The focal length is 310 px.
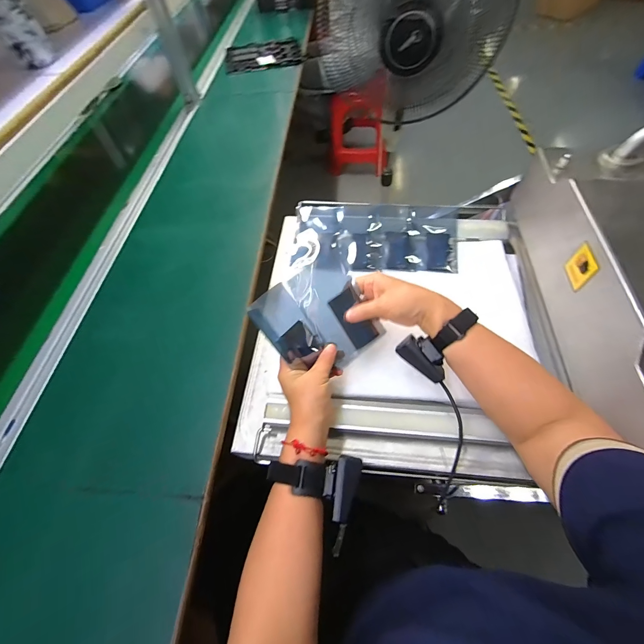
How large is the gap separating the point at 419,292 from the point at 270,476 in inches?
11.46

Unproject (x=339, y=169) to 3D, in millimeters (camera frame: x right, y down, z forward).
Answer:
(103, -916, 1857)

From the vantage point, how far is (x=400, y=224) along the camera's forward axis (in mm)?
619

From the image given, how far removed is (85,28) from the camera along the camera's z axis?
0.67 m

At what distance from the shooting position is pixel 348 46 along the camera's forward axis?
1.38 meters

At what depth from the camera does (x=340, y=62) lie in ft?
4.71

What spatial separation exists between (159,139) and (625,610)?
3.792ft

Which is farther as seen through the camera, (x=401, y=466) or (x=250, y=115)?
(x=250, y=115)

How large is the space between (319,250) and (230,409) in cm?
32.7

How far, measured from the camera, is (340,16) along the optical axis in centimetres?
130.5

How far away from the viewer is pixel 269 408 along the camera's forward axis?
17.35 inches

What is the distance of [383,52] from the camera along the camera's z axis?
2.337 ft

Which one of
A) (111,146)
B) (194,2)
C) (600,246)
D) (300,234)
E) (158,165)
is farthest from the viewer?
(194,2)

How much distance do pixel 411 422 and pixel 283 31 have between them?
1656mm

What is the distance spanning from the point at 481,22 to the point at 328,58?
964mm

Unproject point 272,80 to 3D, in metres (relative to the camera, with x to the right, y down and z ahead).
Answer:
(-0.165, -0.800, 1.026)

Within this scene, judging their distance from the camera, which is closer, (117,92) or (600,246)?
(600,246)

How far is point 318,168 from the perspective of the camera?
1823 mm

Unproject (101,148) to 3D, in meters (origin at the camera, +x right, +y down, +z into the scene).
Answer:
(-0.777, -0.609, 1.087)

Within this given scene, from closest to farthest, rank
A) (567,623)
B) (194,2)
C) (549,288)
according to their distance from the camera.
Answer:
(567,623) < (549,288) < (194,2)

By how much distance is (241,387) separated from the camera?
0.49 m

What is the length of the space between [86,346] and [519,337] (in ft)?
2.32

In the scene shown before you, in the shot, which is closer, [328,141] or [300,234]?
[300,234]
